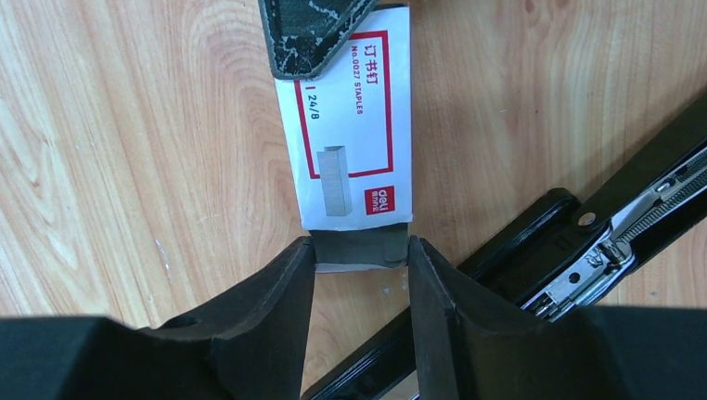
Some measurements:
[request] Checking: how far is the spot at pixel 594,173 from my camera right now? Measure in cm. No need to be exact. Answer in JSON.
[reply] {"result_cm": 15}
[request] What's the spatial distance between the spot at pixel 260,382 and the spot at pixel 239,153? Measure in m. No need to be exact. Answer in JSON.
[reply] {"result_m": 0.09}
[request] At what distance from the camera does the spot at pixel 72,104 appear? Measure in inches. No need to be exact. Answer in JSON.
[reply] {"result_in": 6}
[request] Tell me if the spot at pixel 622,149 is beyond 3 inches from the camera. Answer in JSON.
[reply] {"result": true}
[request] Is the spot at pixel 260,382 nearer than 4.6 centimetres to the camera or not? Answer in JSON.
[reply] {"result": false}
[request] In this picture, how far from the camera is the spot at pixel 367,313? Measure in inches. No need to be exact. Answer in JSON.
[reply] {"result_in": 6}
